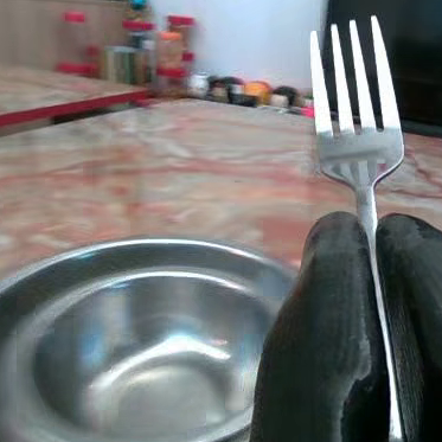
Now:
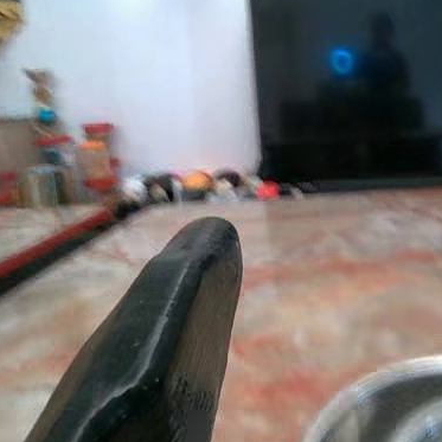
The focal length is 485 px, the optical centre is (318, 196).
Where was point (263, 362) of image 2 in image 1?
[138, 222]
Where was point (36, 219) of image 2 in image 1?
[84, 87]
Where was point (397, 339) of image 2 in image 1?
[258, 237]
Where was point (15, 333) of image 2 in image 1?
out of view
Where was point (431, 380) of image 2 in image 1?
[188, 248]
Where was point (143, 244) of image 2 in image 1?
[145, 123]
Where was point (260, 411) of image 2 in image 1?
hidden
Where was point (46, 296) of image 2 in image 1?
[35, 140]
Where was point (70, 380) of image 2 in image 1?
on the gripper
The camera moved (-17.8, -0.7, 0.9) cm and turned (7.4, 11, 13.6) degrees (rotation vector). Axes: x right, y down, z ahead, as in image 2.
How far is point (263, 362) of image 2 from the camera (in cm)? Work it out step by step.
In image 1: (138, 222)
Lens distortion: small
Corrected for the turn = (138, 222) rotated by (-7.4, -11, -13.6) degrees = (39, 350)
Disparity in x = 39 - 263 = -224 px
Pixels from centre = 39 - 318 = -279 px
Depth = (focal length * move right - pixels from centre * move ahead) / disparity = (485 * (-17.8) - (-279) * 0.9) / (-224) = (-8633 - (-251.1)) / (-224) = -8381.9 / (-224) = 37.4 cm
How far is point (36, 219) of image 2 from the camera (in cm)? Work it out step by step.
In image 1: (84, 87)
Lens distortion: small
Corrected for the turn = (84, 87) rotated by (-7.4, -11, -13.6) degrees = (-54, 217)
Disparity in x = -54 - 36 = -90 px
Pixels from centre = -54 - 318 = -372 px
Depth = (focal length * move right - pixels from centre * move ahead) / disparity = (485 * (-17.8) - (-372) * 0.9) / (-90) = (-8633 - (-334.8)) / (-90) = -8298.2 / (-90) = 92.2 cm
